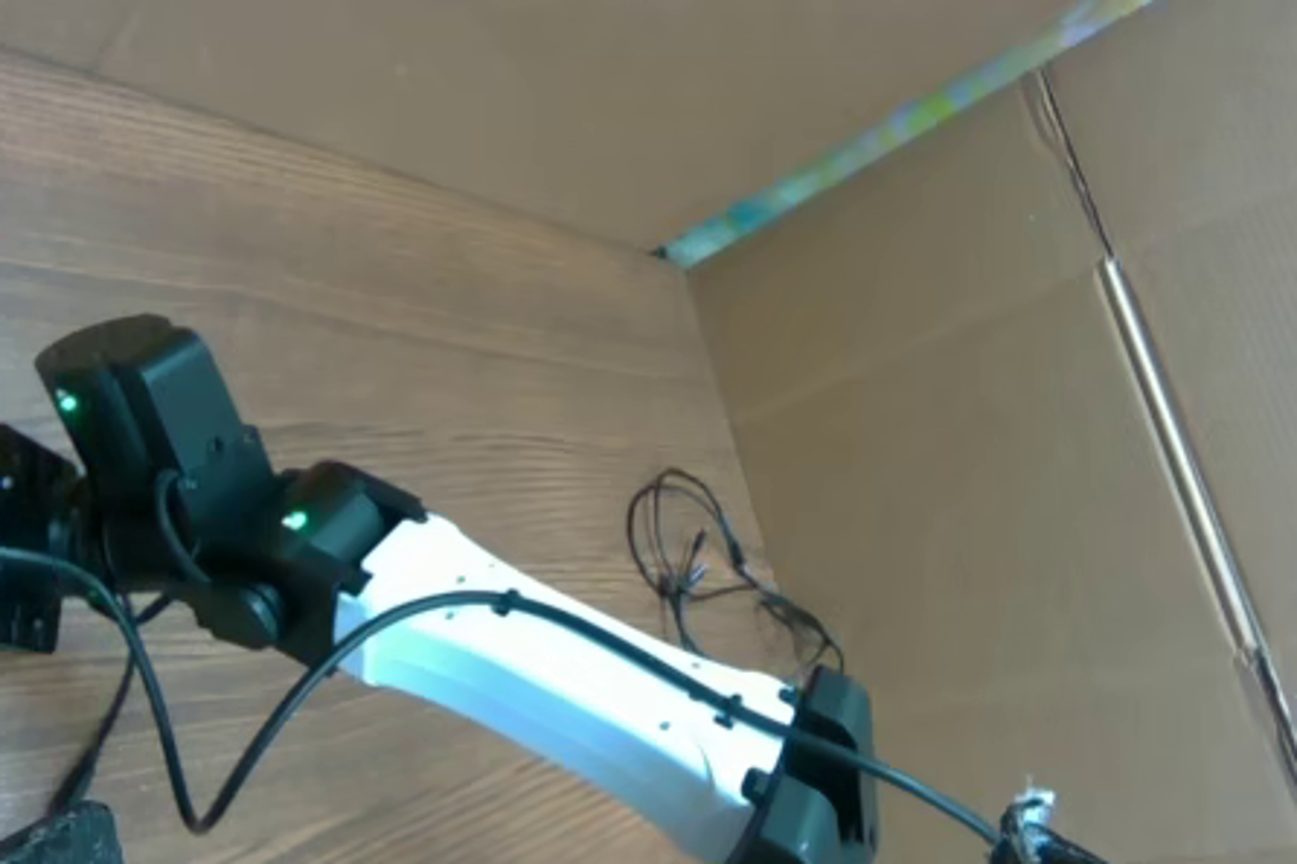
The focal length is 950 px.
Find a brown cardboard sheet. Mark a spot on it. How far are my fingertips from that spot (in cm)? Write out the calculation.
Where the fingertips would meet: pixel (557, 859), depth ≈ 9.5 cm
Brown cardboard sheet: pixel (949, 449), depth ≈ 101.1 cm
Ahead = object depth − fingertip depth = 101.1 − 9.5 = 91.6 cm
Right of the fingertips ≈ 41.0 cm
Down from the fingertips ≈ -11.5 cm
Total distance = √(ahead² + right² + down²) = √(91.6² + 41.0² + (-11.5)²) = 101.0 cm
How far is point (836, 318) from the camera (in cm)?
109.6
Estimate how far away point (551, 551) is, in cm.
87.0
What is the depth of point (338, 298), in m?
0.775
